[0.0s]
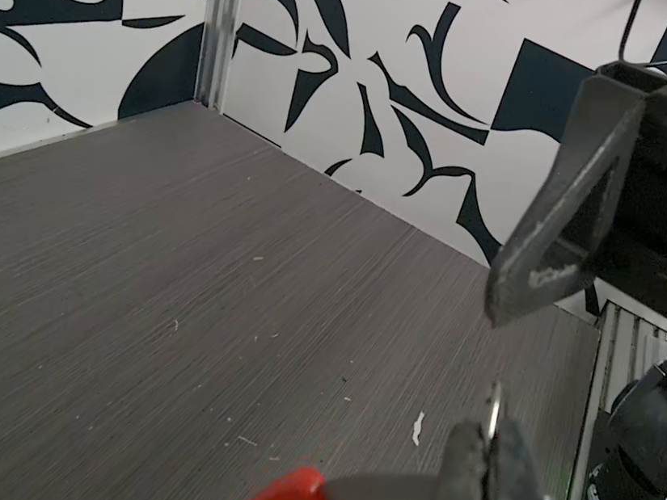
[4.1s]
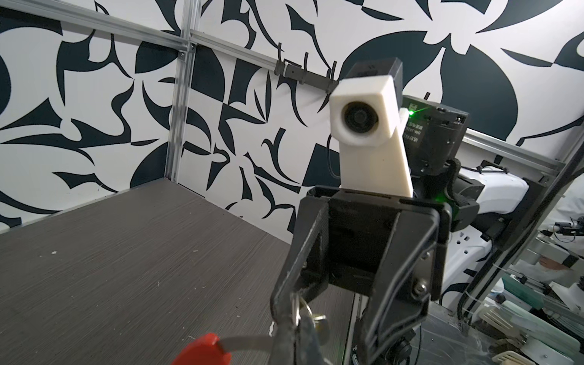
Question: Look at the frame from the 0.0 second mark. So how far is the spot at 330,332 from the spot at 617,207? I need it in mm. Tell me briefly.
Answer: They're about 466 mm apart.

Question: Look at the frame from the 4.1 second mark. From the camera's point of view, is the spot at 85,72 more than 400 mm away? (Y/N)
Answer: Y.

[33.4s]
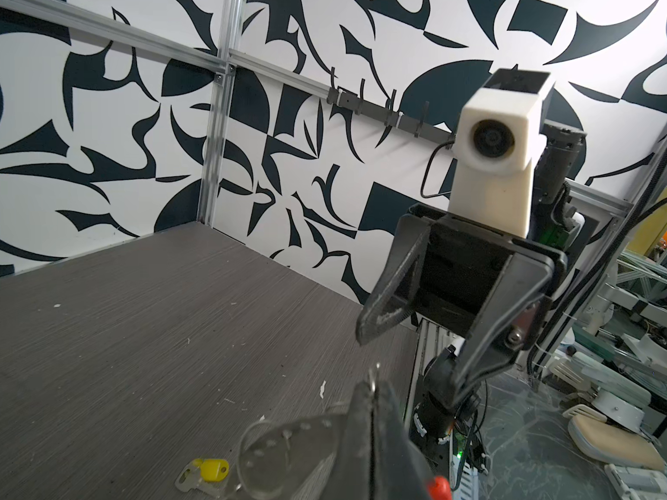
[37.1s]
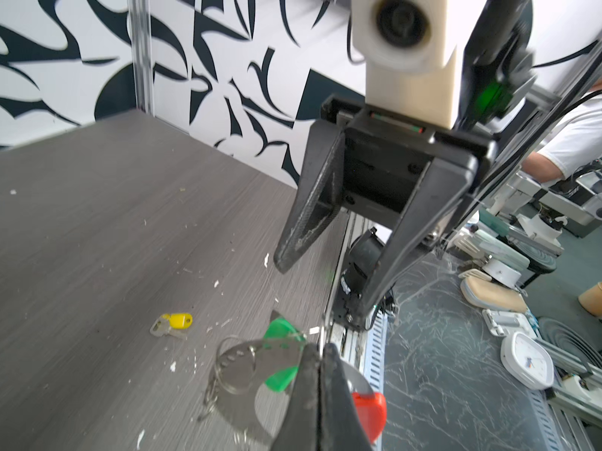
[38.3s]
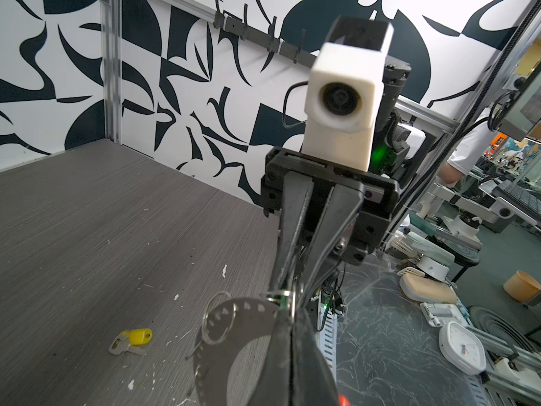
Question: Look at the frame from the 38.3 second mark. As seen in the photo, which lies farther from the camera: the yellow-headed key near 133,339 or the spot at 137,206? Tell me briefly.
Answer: It would be the spot at 137,206.

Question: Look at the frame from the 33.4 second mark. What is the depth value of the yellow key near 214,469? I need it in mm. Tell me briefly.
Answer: Close to 393 mm.

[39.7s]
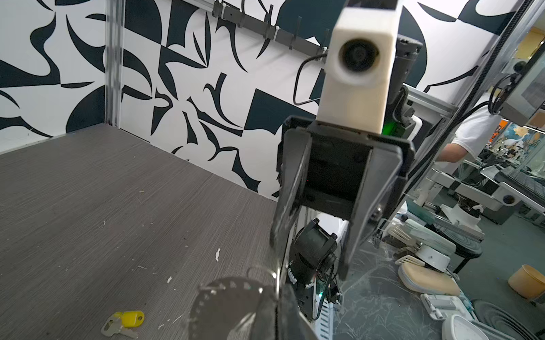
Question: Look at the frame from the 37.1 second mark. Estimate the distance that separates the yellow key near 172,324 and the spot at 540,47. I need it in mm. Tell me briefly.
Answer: The distance is about 852 mm.

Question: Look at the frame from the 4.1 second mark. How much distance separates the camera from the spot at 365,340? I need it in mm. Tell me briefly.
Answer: Somewhere near 106 mm.

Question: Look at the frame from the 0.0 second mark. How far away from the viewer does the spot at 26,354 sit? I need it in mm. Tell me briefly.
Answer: The spot at 26,354 sits about 547 mm away.

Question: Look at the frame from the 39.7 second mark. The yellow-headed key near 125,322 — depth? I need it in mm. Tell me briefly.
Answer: 363 mm.

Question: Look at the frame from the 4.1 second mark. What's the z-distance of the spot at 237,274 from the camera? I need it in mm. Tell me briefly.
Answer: Close to 612 mm.

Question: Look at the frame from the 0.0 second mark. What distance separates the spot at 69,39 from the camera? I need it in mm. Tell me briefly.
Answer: 756 mm from the camera.

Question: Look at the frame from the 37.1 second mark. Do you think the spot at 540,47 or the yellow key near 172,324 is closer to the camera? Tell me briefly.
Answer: The nearer one is the yellow key near 172,324.

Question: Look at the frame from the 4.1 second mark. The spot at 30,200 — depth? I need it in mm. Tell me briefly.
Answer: Looks like 567 mm.

